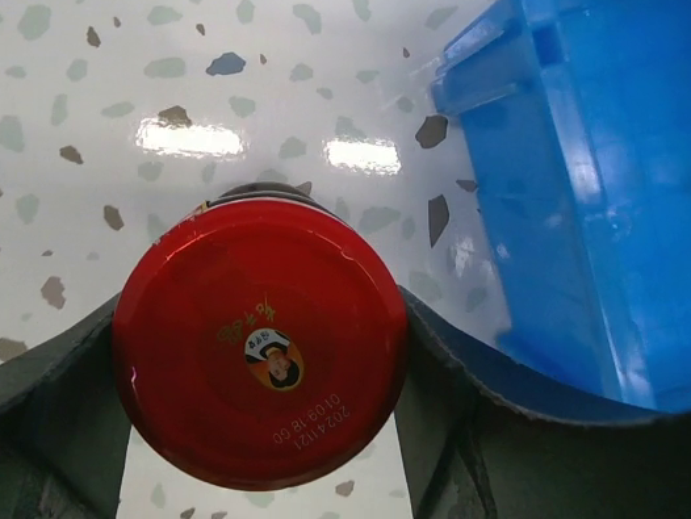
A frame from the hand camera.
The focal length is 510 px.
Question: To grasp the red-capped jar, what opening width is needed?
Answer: Roughly 63 mm.

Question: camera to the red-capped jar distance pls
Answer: Roughly 108 mm.

